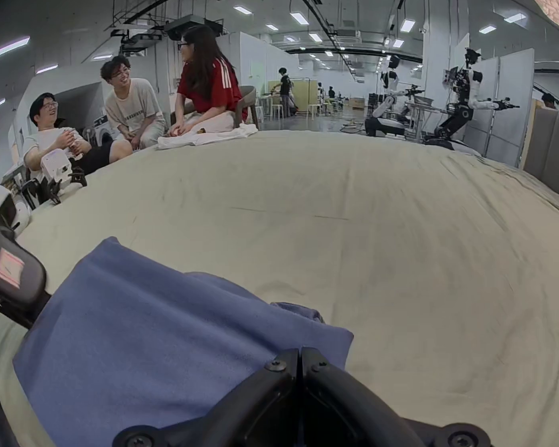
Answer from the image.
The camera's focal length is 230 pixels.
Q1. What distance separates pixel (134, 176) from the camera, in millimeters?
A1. 548 mm.

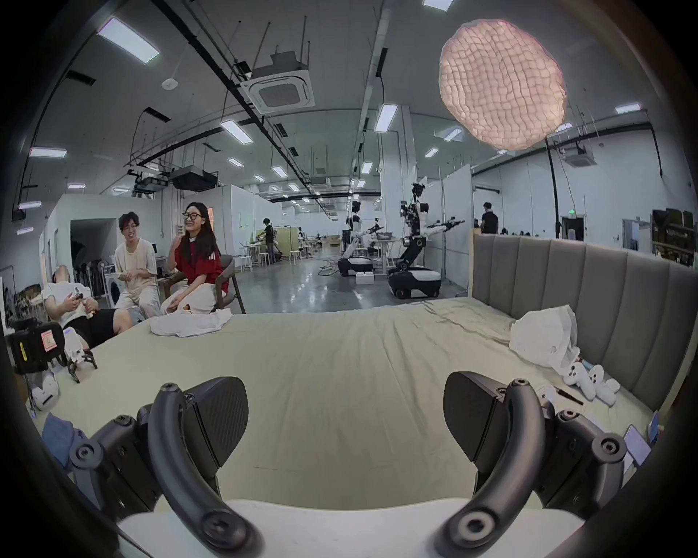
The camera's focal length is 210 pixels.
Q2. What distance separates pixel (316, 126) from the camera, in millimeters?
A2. 5411 mm.

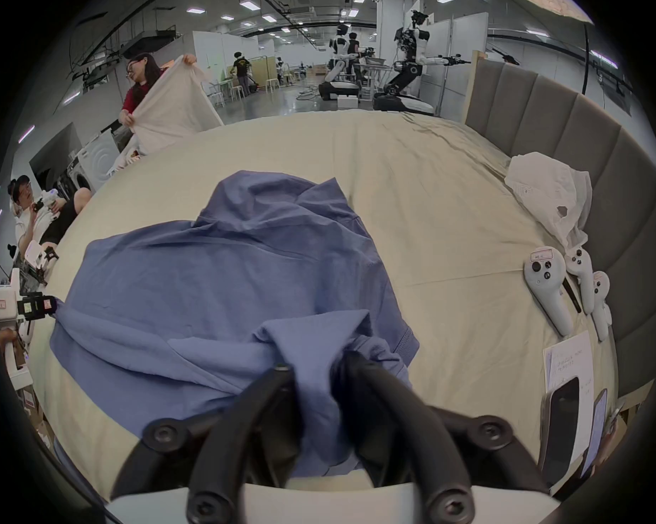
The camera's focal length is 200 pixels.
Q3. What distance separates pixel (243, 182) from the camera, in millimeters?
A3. 252 mm.

